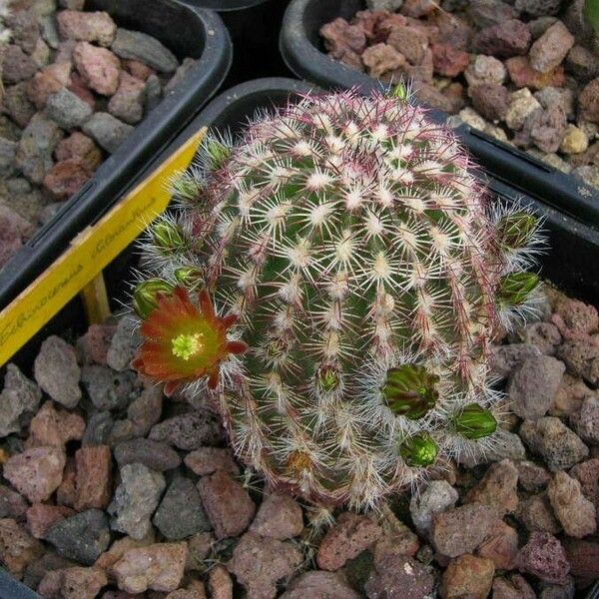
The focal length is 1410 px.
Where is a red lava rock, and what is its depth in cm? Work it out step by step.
Pixel: (151, 568)
Opposite edges: (115, 577), (185, 559)
Size in the image = sqrt((185 - 115)^2 + (577 - 559)^2) = 72 px
Real size: about 1.5 cm
Depth = focal length * real size / size in the image = 1410 * 1.5 / 72 = 29.4 cm
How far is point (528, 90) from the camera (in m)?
0.387
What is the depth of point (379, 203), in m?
0.255
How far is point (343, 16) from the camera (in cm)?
40.6
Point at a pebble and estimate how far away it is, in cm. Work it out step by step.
Pixel: (136, 499)
Opposite edges: (128, 534), (145, 466)
Size in the image = sqrt((145 - 128)^2 + (534 - 466)^2) = 70 px
Real size: about 1.5 cm
Depth = focal length * real size / size in the image = 1410 * 1.5 / 70 = 30.2 cm
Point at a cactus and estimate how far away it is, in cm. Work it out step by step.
Pixel: (337, 294)
Opposite edges: (304, 96), (373, 503)
Size in the image = sqrt((373 - 304)^2 + (503 - 96)^2) = 413 px
Real size: about 7.8 cm
Depth = focal length * real size / size in the image = 1410 * 7.8 / 413 = 26.6 cm
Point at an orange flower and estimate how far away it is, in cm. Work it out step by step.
Pixel: (185, 340)
Opposite edges: (138, 371), (232, 314)
Size in the image = sqrt((232 - 138)^2 + (371 - 314)^2) = 110 px
Real size: about 1.9 cm
Depth = focal length * real size / size in the image = 1410 * 1.9 / 110 = 24.4 cm
